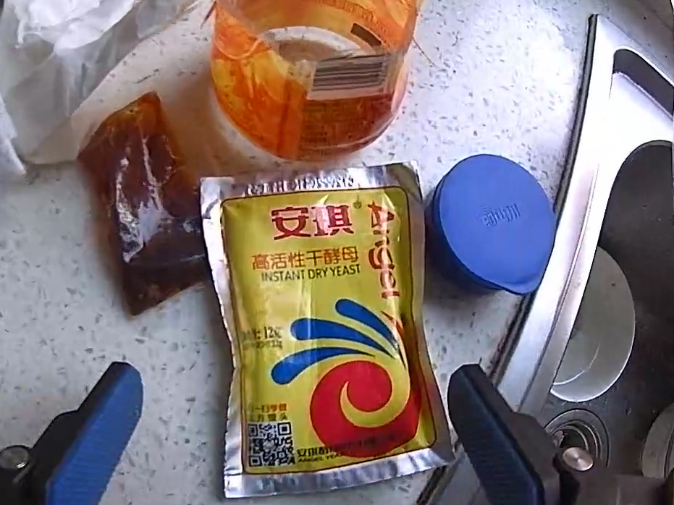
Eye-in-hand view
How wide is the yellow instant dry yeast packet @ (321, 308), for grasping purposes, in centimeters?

The yellow instant dry yeast packet @ (321, 308): about 5.6 cm.

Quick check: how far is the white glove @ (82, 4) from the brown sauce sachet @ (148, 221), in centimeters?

Best guess: 9.7 cm.

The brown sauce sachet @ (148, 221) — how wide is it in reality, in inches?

Close to 1.2 in.

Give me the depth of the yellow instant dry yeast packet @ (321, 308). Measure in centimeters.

Depth: 12.3 cm.

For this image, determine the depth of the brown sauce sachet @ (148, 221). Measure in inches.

Close to 5.1 in.

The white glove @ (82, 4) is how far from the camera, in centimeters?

Maybe 14.4 cm.

